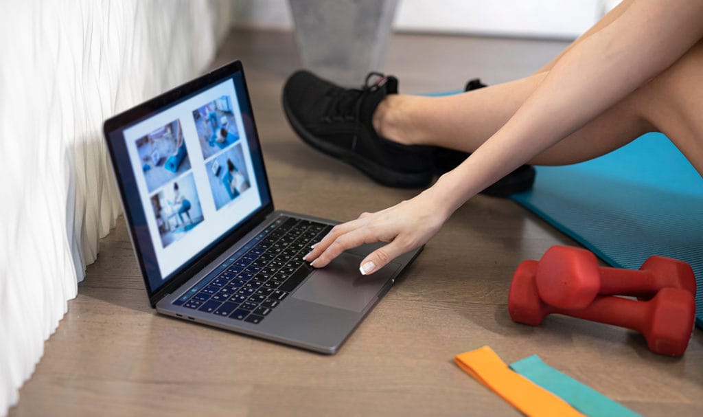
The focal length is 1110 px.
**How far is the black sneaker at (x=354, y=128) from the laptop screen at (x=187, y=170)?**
44 cm

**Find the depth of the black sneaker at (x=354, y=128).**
168 cm

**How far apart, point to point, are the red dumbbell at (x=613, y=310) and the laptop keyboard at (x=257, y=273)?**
41 cm

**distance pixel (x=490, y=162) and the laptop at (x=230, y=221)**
33 cm

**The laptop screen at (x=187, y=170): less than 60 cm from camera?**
no

